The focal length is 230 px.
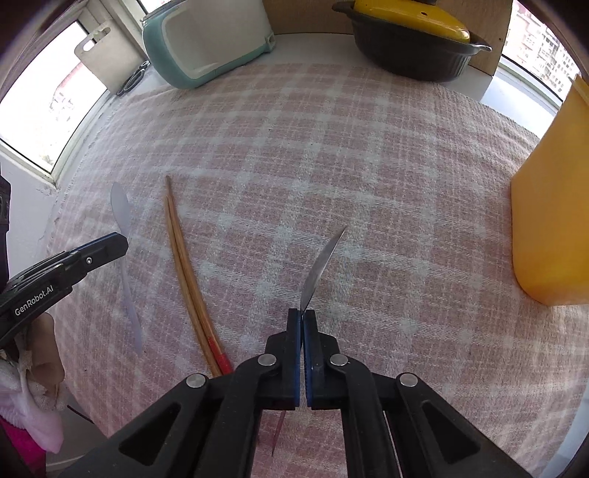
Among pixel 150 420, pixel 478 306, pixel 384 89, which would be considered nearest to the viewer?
pixel 150 420

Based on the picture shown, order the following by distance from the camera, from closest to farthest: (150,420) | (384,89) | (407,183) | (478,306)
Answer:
(150,420) → (478,306) → (407,183) → (384,89)

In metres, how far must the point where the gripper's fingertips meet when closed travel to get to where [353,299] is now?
0.037

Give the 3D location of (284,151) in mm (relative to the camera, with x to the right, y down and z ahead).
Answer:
(-10, -86, 174)

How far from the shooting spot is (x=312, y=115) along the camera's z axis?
0.180m

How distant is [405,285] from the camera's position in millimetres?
134

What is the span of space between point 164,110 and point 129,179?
0.120 meters

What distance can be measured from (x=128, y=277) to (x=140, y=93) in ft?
1.300

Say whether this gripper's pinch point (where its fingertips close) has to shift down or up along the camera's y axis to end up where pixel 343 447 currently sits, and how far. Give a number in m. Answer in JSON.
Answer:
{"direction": "down", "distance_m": 0.096}

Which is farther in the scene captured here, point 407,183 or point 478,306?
point 407,183

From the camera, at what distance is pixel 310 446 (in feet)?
0.383

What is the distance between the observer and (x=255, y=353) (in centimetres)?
14.0

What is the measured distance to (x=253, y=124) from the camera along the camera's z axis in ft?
0.617

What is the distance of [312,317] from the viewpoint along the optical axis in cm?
11.3

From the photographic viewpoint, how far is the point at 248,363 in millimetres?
75

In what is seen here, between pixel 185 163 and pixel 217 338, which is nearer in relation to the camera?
pixel 217 338

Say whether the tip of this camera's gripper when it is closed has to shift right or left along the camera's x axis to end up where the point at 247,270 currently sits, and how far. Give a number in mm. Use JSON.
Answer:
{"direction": "left", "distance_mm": 35}

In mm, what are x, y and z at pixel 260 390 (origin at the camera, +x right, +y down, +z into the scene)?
(-12, 46, 67)

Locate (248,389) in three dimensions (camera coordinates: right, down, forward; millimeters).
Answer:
(-15, 43, 62)

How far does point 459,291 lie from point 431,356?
48 mm

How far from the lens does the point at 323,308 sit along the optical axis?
140 millimetres

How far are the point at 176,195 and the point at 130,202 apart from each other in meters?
0.075

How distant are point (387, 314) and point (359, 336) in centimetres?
2.2

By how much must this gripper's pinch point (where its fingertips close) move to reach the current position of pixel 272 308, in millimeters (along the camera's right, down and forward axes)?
(-17, -2, 16)

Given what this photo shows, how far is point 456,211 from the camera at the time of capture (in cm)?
13.8

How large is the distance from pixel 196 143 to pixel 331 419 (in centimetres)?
26.9

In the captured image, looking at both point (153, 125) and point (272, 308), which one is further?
point (153, 125)
